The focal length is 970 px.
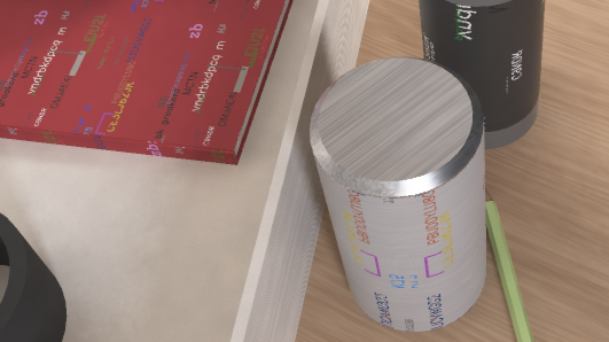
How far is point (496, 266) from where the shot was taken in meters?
0.455

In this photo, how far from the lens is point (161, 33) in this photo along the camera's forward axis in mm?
556

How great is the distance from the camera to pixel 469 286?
42.3cm

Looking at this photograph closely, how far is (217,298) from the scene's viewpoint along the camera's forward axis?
46.7 cm

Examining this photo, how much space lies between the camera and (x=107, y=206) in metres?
0.509

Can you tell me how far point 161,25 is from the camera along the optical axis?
1.837 feet

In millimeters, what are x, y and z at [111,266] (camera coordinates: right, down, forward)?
(-95, 47, 487)

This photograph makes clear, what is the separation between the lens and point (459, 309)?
43.1 cm

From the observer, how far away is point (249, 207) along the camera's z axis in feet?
1.619

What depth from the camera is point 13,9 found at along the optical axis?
0.587 metres
